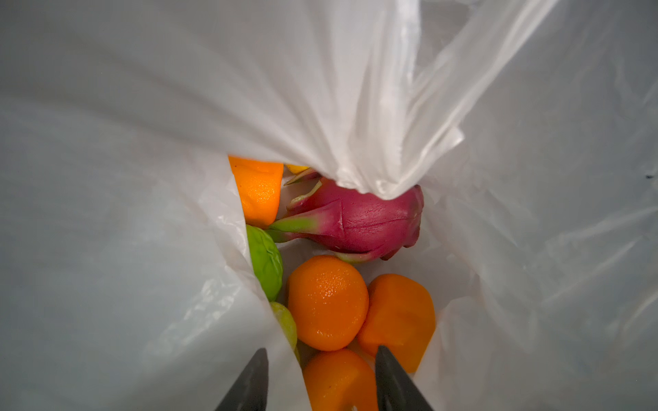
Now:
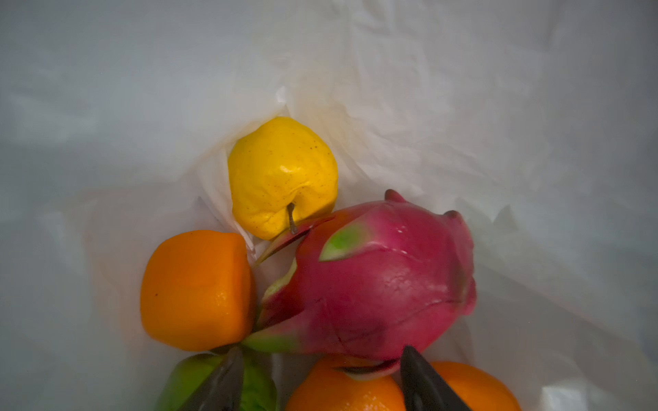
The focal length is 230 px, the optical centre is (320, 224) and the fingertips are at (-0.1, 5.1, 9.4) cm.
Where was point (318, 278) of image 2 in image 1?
[338, 189]
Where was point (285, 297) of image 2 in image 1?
[309, 201]
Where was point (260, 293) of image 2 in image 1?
[286, 202]
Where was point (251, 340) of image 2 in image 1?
[278, 222]
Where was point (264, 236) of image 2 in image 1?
[294, 172]
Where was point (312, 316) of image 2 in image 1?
[330, 209]
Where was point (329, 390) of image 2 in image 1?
[323, 263]
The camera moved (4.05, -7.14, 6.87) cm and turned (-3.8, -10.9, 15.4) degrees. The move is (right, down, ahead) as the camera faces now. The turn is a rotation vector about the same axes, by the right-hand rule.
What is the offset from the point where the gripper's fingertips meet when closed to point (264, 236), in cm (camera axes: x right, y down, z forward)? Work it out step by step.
Same point in image 1: (294, 172)
Lens distortion: small, but non-square pixels can throw off triangulation
Estimated depth ≈ 16.0 cm
Right of the camera = (x − centre x) × depth / focal length = (264 − 320) × 16.0 / 230 = -3.9 cm
Down from the camera = (y − centre y) × depth / focal length = (236 − 224) × 16.0 / 230 = 0.8 cm
Offset = (right, down, depth) − fingertips = (-3.9, 0.8, 16.0) − (-0.1, 5.1, 9.4) = (-3.8, -4.3, 6.6) cm
Between the fingers? no
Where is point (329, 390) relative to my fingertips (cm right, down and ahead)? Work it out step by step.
Same point in image 1: (323, 263)
Lens distortion: small
Corrected for the turn = (323, 263) rotated by (3.8, 10.9, -15.4) degrees = (375, 240)
Parallax in y = 240 − 390 = -150 px
Pixels from centre = 240 − 224 = 16 px
Depth = (focal length × move down − pixels from centre × move ahead) / parallax = (230 × (-7.14) − 16 × 6.87) / (-150) = (-1642.2 − 109.92) / (-150) = -1752.12 / (-150) = 11.7 cm
Right of the camera ≈ 0.5 cm
Down from the camera ≈ 7.9 cm
Offset = (right, down, depth) − fingertips = (0.5, 7.9, 11.7) − (-0.1, 5.1, 9.4) = (0.6, 2.8, 2.3) cm
Between the fingers? no
